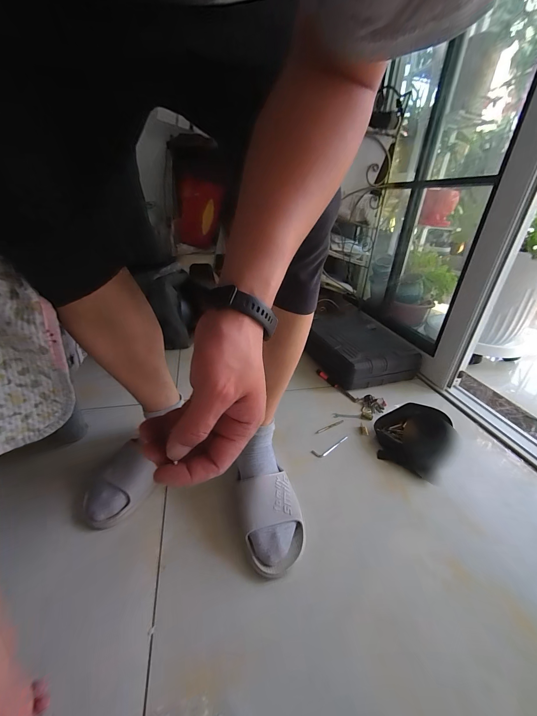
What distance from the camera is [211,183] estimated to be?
1.683 meters

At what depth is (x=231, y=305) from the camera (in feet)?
0.705

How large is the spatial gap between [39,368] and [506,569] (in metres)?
1.053

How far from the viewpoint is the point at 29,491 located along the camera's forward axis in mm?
505

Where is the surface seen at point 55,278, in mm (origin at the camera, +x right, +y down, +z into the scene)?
(-306, -114, 406)

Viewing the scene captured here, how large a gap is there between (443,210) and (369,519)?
1.361 m

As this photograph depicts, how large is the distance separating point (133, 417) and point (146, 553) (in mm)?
378

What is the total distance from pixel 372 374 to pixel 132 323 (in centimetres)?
67.1

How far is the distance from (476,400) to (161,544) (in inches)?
36.01

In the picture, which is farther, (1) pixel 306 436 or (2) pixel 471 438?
(2) pixel 471 438

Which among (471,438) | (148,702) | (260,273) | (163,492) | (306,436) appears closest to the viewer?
(260,273)

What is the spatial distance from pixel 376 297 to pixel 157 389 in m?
1.123

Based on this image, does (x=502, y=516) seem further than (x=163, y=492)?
Yes

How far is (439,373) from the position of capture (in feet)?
2.971

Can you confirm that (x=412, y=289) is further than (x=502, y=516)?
Yes

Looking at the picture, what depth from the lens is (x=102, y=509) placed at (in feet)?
1.621

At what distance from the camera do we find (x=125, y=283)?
1.464 ft

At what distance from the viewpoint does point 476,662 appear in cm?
36.6

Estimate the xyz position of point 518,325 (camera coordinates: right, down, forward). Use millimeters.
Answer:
(892, -114, 1005)

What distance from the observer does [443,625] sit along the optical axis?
0.401 m

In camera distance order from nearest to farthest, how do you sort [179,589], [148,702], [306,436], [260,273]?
1. [260,273]
2. [148,702]
3. [179,589]
4. [306,436]

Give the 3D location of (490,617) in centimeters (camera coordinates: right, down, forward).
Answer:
(31.5, 36.8, 40.0)

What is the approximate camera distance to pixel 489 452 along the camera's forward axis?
0.769m
